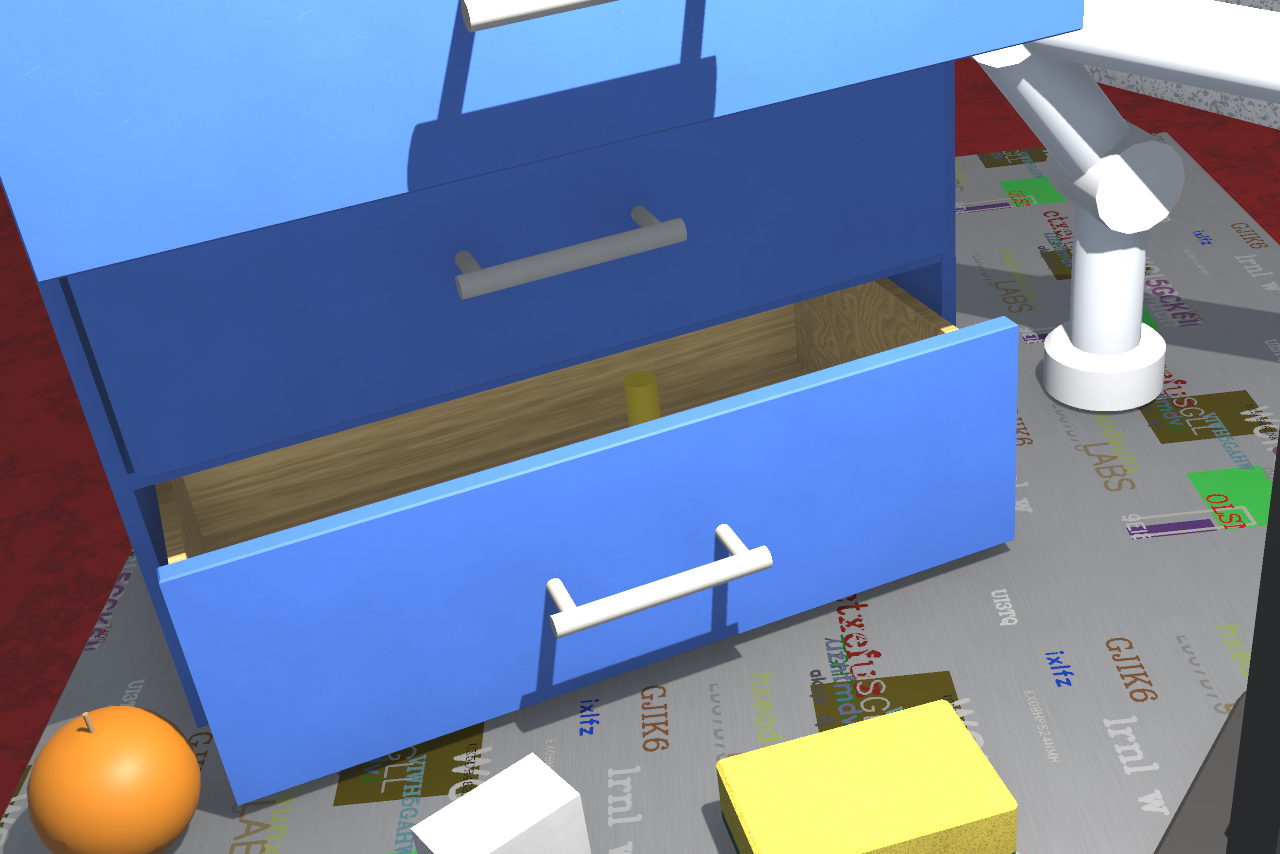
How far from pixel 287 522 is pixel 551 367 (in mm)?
245

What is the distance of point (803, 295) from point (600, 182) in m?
0.140

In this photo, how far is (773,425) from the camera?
0.686m

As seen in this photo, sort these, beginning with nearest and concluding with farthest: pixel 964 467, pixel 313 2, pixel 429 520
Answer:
pixel 313 2 → pixel 429 520 → pixel 964 467

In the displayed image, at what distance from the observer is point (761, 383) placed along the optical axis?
0.954 m

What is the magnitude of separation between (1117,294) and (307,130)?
1.774 feet

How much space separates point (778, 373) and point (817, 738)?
1.223 ft

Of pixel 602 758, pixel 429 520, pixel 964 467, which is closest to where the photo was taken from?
pixel 429 520

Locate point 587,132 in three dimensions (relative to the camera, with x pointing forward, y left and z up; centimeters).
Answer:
(54.1, 2.0, 11.0)

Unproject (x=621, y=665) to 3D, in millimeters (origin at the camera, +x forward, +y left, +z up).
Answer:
(718, 9, -118)

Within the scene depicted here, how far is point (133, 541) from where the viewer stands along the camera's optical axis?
68.1 cm

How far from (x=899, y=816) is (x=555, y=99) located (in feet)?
1.033

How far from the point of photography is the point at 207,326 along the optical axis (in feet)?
2.084

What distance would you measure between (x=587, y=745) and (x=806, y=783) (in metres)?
0.128

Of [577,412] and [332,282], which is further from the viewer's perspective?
[577,412]

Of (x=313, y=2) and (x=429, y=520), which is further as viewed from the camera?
(x=429, y=520)

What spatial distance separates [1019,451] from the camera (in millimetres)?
870

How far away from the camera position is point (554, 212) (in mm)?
671

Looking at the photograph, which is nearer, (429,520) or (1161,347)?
(429,520)

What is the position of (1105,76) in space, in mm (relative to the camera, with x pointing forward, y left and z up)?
(3498, -1123, 846)

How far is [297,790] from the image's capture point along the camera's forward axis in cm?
69.2

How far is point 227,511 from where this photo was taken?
0.871 metres

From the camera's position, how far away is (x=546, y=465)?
65.1 cm
